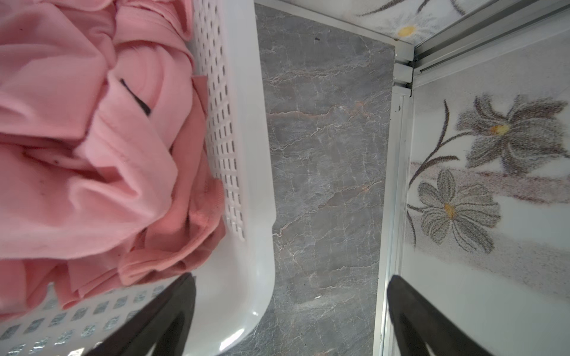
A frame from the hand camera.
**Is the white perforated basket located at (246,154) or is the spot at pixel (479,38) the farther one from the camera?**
The spot at pixel (479,38)

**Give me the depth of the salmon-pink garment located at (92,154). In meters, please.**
Approximately 0.088 m

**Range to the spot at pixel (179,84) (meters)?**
Approximately 0.131 m

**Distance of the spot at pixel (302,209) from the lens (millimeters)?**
Approximately 232 mm

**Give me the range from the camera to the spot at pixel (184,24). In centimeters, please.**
Approximately 15.7 cm

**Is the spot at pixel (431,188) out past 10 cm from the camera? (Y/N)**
Y

